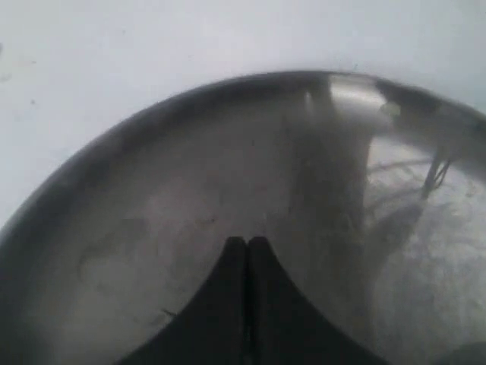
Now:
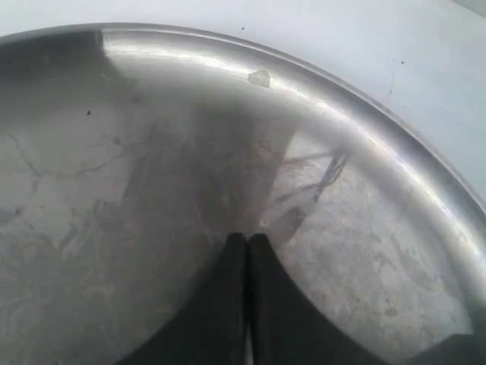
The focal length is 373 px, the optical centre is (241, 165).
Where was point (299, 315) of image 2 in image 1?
on the gripper
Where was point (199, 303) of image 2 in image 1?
on the gripper
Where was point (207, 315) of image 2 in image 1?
on the gripper
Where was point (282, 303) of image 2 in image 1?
on the gripper
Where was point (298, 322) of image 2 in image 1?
on the gripper
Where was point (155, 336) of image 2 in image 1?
on the gripper
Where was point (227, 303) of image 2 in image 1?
on the gripper
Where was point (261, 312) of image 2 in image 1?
on the gripper
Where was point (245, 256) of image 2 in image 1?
on the gripper
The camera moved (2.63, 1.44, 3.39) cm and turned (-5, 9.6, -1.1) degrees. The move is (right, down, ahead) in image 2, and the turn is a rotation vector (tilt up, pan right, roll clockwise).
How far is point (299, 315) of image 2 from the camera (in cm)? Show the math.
In image 1: it moves with the camera, so can't triangulate
Estimated depth ≈ 7.4 cm
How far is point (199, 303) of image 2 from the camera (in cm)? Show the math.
In image 1: it moves with the camera, so can't triangulate
Estimated depth ≈ 8.0 cm
